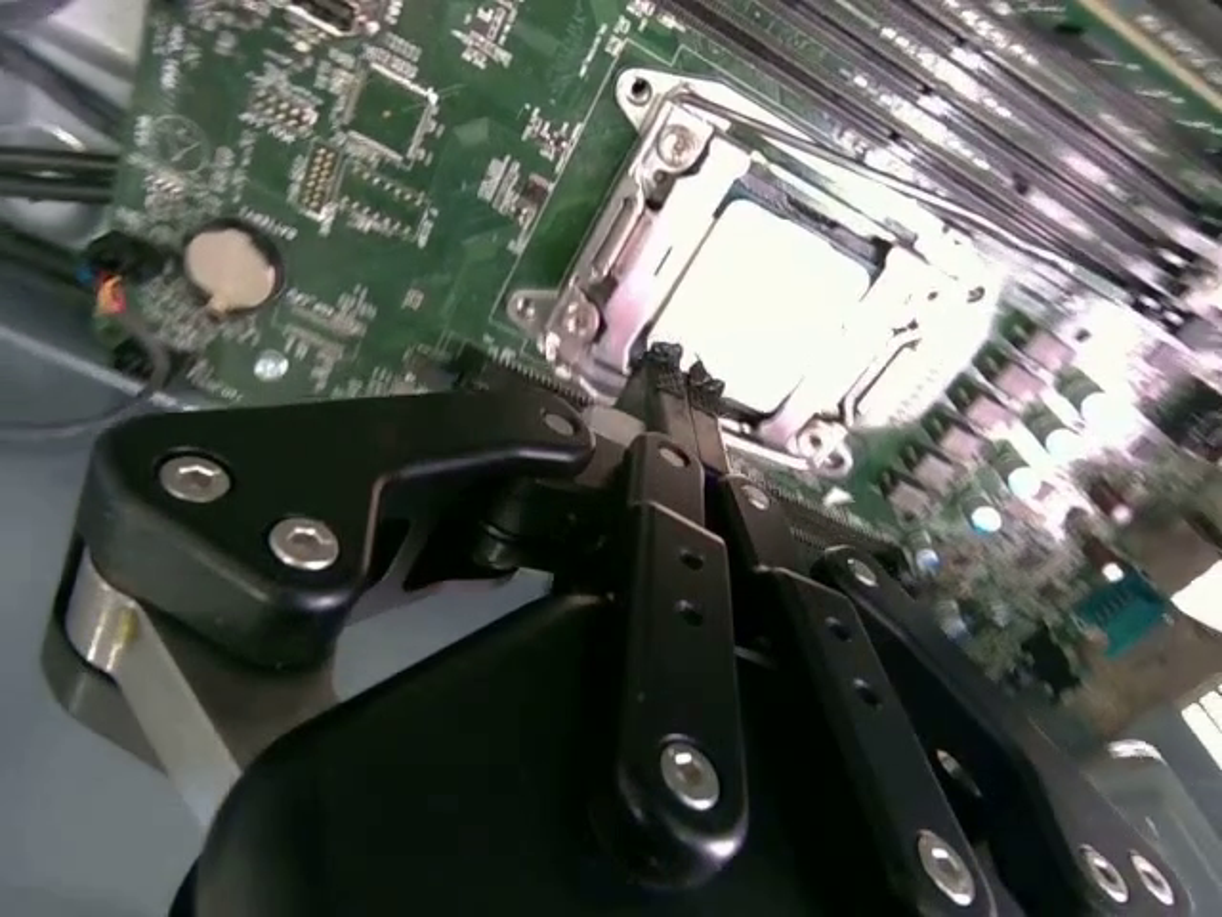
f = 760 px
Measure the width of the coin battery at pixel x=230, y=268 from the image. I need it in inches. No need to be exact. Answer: 1
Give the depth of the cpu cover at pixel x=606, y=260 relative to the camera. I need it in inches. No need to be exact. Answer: 7
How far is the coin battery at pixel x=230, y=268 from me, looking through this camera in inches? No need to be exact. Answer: 7
